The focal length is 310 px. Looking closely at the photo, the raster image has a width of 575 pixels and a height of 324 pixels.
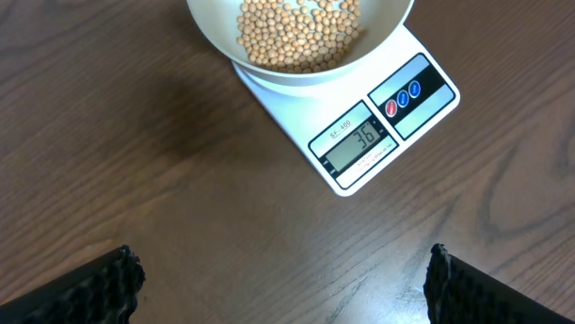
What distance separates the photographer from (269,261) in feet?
0.95

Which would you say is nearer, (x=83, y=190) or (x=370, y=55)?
(x=370, y=55)

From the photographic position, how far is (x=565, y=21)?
0.31m

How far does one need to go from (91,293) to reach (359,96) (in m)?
0.26

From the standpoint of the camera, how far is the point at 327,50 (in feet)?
0.89

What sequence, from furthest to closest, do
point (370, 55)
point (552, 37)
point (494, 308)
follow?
point (552, 37) > point (370, 55) > point (494, 308)

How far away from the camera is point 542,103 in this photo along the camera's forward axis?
0.980ft

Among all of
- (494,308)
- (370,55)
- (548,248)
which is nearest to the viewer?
(494,308)

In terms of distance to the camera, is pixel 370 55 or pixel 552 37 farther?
pixel 552 37

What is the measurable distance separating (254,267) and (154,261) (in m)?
0.10

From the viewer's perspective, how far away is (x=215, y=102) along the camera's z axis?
1.025ft

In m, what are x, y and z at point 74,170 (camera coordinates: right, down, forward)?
(-0.218, 0.008, 0.310)

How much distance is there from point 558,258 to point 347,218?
19.6 cm

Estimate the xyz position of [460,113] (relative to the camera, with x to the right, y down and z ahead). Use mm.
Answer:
(171, -48, 301)

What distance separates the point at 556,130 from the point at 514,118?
0.04m

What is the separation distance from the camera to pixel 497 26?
1.018ft

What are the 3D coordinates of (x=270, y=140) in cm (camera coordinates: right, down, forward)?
(-1.7, -2.1, 30.5)

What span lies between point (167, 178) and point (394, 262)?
0.770 feet

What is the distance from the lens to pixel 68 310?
6.8cm

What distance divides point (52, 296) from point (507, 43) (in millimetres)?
395

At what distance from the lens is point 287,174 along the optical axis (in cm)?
30.0

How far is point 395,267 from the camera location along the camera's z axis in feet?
0.94

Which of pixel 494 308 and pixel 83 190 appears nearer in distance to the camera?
pixel 494 308
